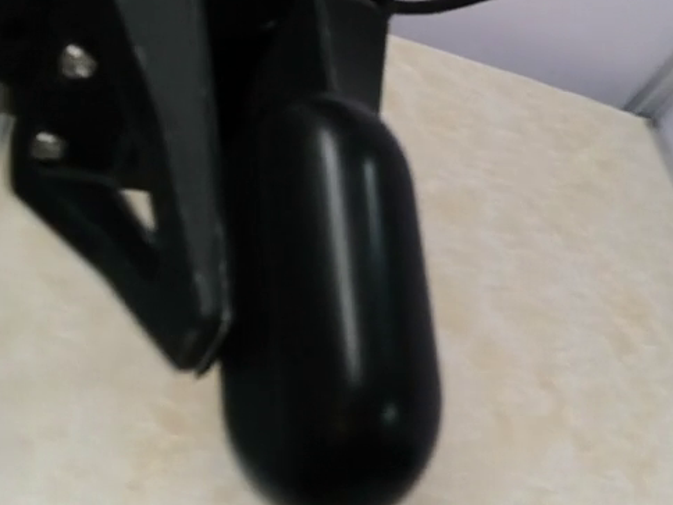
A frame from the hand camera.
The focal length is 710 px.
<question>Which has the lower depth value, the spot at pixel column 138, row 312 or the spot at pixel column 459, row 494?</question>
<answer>The spot at pixel column 138, row 312.</answer>
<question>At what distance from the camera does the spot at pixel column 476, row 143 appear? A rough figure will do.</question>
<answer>26 inches from the camera.</answer>
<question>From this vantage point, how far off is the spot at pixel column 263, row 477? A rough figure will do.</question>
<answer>About 4 inches.</answer>
